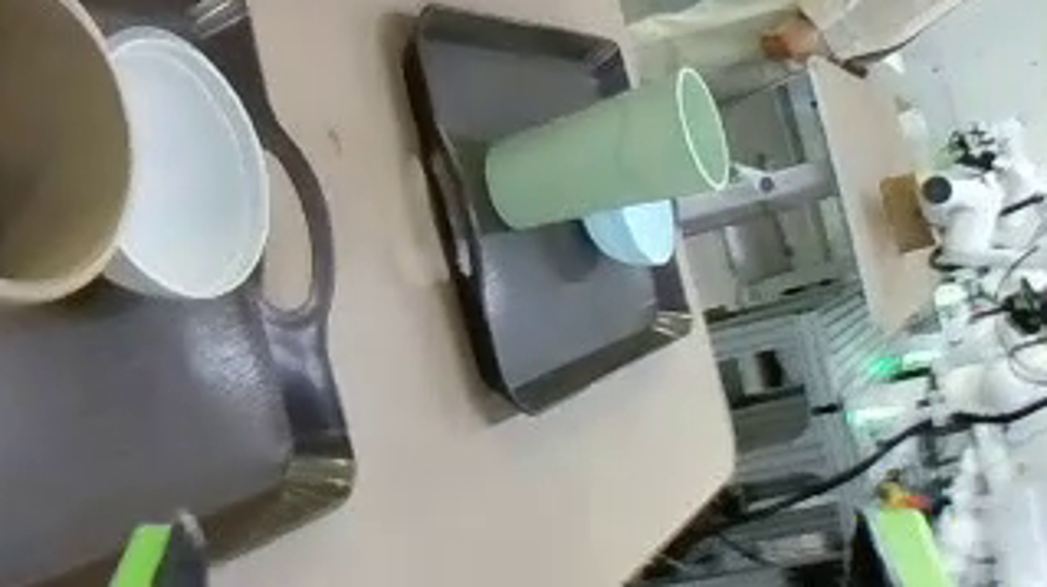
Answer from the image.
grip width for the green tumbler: 0.072 m
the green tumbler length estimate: 0.165 m
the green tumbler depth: 0.781 m
